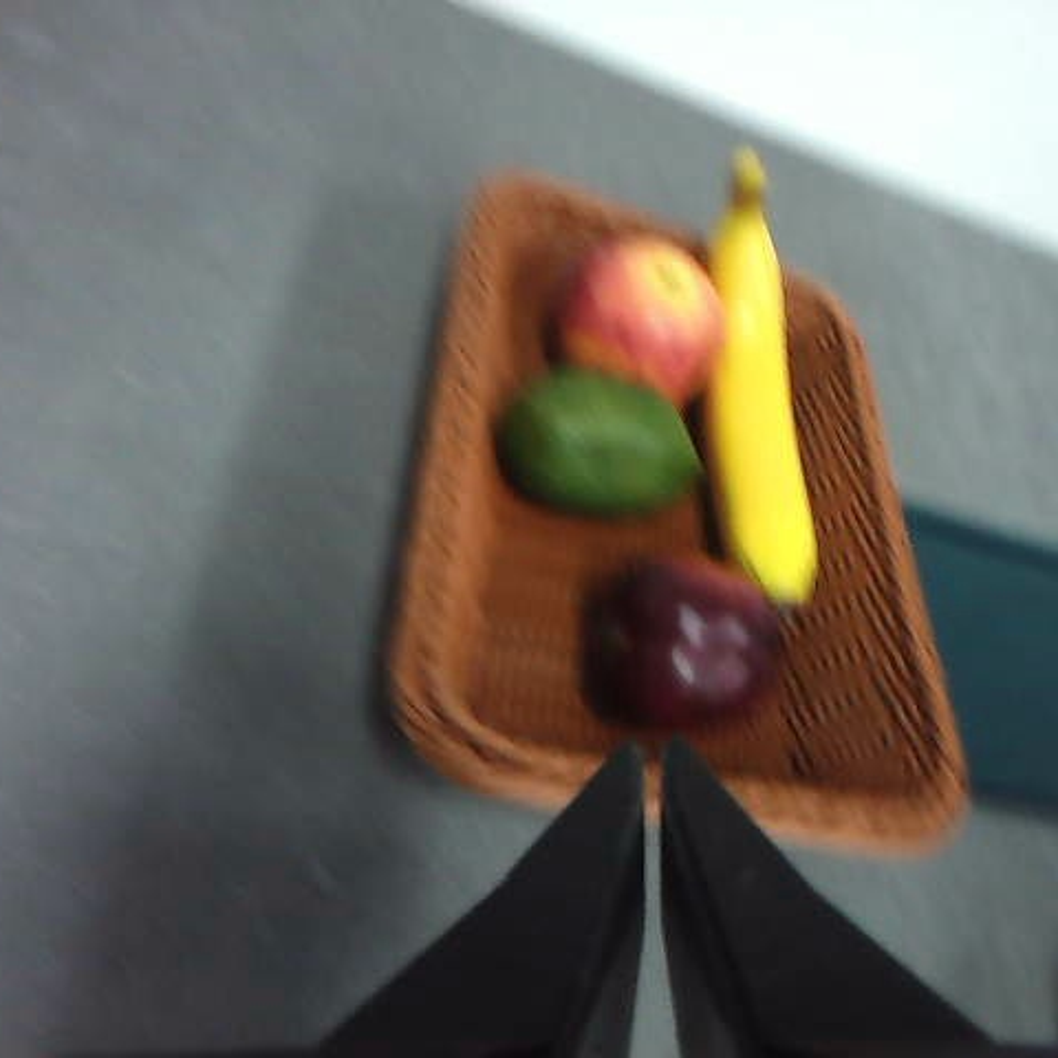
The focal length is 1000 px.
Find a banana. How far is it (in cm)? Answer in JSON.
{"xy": [761, 494], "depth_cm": 40.3}
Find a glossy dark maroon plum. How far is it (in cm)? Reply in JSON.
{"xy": [684, 629], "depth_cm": 32.5}
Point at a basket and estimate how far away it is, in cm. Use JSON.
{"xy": [849, 761], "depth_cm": 36.6}
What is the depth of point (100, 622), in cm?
31.0
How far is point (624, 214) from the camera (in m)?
0.453
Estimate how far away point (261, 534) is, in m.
0.351
